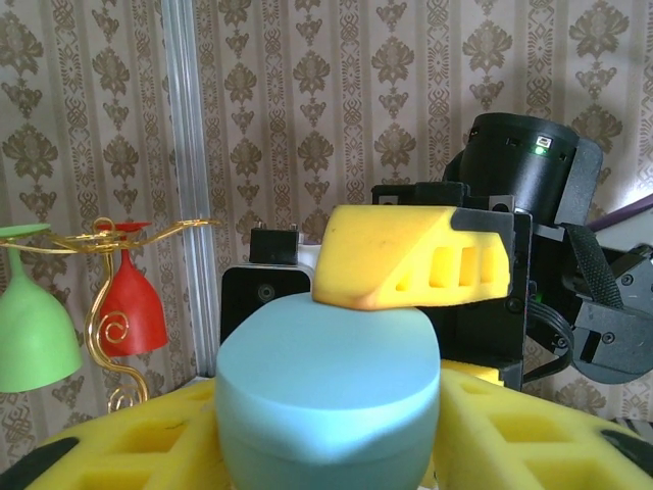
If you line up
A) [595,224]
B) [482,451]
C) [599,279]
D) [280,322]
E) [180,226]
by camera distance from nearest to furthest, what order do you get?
1. [482,451]
2. [280,322]
3. [599,279]
4. [595,224]
5. [180,226]

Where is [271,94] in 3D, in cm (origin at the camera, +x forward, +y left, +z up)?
(71.4, 10.5, 27.2)

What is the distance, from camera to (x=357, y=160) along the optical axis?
26.82 inches

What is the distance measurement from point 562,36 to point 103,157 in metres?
0.705

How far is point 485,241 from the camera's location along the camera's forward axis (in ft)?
0.367

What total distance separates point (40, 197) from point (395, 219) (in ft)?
1.945

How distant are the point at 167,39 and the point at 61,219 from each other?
39.7 centimetres

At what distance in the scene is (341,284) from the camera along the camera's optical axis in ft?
0.287

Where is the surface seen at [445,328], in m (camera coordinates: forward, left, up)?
(0.151, -0.044, -0.031)

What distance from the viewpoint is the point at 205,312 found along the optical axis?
0.818 meters

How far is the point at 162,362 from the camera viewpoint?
0.737 m

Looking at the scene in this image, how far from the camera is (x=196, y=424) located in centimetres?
6.5

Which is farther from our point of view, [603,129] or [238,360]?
[603,129]

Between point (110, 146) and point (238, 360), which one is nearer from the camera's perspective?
point (238, 360)

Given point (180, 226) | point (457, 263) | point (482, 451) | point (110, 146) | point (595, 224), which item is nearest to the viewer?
point (482, 451)

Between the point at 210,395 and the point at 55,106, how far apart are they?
0.632 m

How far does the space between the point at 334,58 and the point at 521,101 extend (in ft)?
1.008

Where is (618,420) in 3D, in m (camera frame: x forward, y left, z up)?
(0.589, -0.433, -0.261)

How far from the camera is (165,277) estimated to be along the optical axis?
74.3cm

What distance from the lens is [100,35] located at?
2.005 ft

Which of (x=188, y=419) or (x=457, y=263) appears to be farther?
(x=457, y=263)

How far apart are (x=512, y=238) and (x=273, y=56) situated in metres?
0.687

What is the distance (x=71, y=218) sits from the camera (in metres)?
0.571
